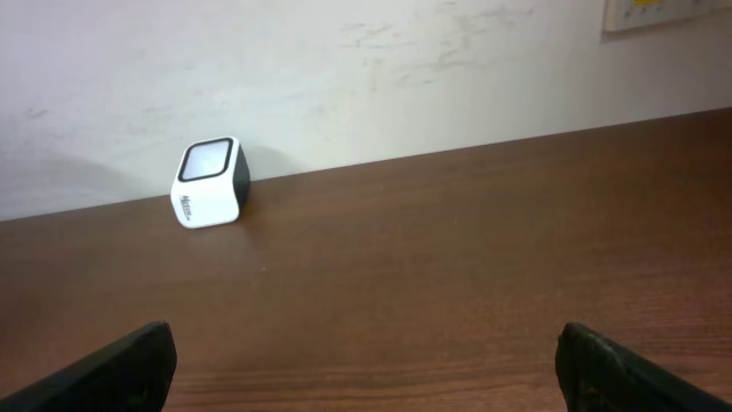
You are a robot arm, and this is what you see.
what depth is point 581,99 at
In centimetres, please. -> 57.6 cm
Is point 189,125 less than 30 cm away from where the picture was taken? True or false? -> False
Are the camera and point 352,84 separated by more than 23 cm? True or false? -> True
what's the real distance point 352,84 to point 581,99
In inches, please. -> 13.7 in
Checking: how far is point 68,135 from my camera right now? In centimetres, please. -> 61.3 cm
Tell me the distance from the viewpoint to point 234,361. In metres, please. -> 0.316 m
